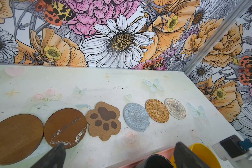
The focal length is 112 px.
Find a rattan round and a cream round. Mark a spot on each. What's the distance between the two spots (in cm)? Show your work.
Rattan round: at (157, 113), depth ≈ 46.0 cm
Cream round: at (175, 109), depth ≈ 51.0 cm
Gap in the image plane ≈ 10.0 cm
Depth gap = 51.0 - 46.0 = 5.0 cm
Straight-line distance = sqrt(gap in the image plane^2 + depth gap^2) = sqrt(10.0^2 + 5.0^2) = 11.2 cm
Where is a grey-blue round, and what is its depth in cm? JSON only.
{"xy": [135, 116], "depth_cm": 41.4}
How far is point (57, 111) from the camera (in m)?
0.333
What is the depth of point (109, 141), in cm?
33.5
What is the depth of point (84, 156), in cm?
29.2
